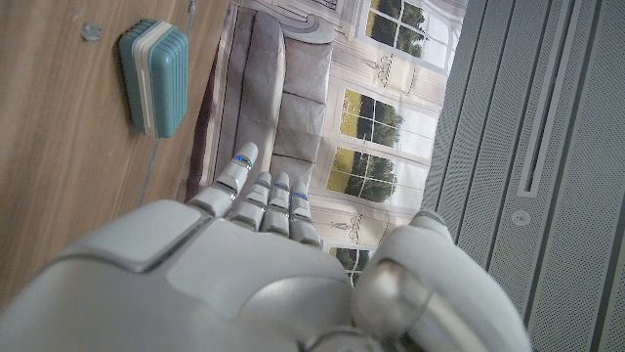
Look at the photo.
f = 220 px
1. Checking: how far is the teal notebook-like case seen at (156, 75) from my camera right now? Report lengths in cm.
24.1
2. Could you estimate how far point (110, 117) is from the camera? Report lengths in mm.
248
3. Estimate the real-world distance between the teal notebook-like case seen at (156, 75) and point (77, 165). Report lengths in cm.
11.5
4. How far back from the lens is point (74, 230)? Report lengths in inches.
9.5
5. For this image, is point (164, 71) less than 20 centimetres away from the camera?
No
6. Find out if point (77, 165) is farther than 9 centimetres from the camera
Yes
